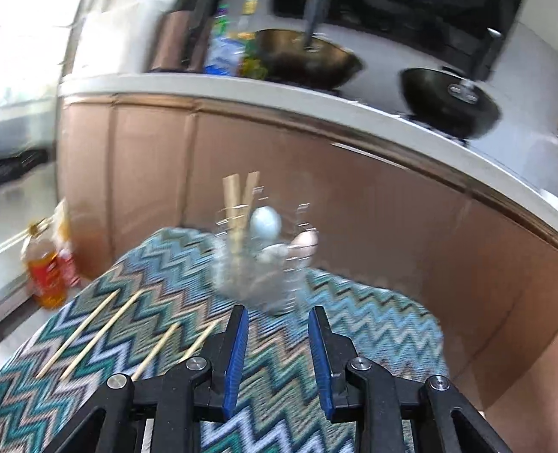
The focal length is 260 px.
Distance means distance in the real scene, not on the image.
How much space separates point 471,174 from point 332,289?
0.35 metres

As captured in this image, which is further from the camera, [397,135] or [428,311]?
[428,311]

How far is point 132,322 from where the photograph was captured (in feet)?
1.03

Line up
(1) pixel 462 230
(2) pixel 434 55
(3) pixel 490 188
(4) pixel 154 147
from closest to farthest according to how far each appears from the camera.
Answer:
1. (3) pixel 490 188
2. (1) pixel 462 230
3. (4) pixel 154 147
4. (2) pixel 434 55

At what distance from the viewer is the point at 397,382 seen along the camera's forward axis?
66 millimetres

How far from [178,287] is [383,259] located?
395 millimetres

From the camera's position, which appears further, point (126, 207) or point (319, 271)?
point (126, 207)

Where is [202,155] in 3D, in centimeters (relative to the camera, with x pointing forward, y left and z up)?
(52.4, 15.9, 15.0)

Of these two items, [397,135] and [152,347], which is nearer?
[152,347]

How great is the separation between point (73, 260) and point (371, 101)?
51.59 inches

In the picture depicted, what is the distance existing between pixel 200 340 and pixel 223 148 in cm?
36.2

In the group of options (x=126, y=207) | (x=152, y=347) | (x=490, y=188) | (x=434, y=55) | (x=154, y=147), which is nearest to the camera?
(x=152, y=347)

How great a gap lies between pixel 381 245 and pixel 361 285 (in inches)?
3.65

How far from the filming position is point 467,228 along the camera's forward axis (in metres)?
0.43

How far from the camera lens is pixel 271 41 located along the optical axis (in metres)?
0.56

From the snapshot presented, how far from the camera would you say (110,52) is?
47.4 cm

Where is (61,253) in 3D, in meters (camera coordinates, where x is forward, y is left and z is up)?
(0.759, 0.835, -0.085)

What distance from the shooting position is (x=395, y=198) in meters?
0.46

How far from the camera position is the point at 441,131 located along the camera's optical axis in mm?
624

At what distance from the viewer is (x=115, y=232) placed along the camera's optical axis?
2.224 feet

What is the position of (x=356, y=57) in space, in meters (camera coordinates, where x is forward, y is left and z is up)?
(0.567, -0.200, 0.446)

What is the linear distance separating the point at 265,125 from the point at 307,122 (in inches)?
3.07

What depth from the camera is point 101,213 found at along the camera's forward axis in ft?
2.19
